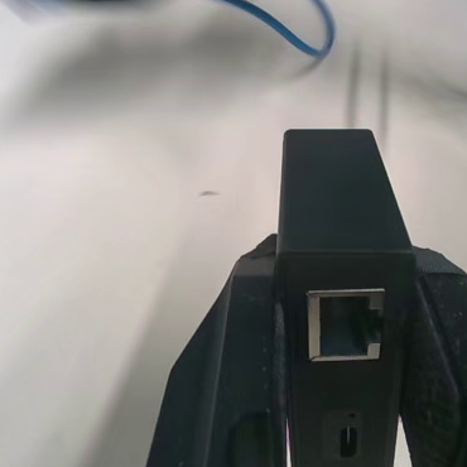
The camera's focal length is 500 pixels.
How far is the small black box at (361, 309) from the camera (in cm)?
7.3
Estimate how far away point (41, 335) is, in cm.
16.0
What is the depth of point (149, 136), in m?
0.238
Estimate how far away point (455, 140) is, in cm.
33.5
